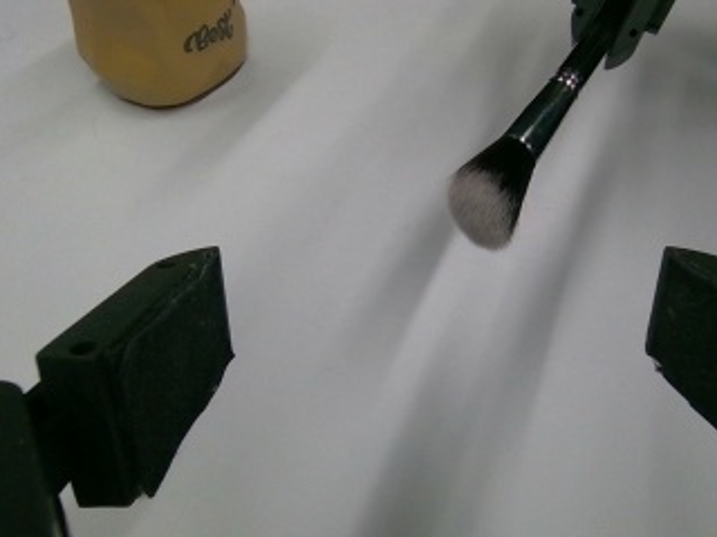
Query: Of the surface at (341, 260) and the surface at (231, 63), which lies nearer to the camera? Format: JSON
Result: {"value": "surface at (341, 260)"}
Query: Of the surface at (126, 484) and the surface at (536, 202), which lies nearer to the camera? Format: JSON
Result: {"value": "surface at (126, 484)"}
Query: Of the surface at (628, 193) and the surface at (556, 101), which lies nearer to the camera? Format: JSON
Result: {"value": "surface at (556, 101)"}
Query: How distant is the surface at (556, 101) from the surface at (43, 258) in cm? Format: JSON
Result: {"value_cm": 20.3}
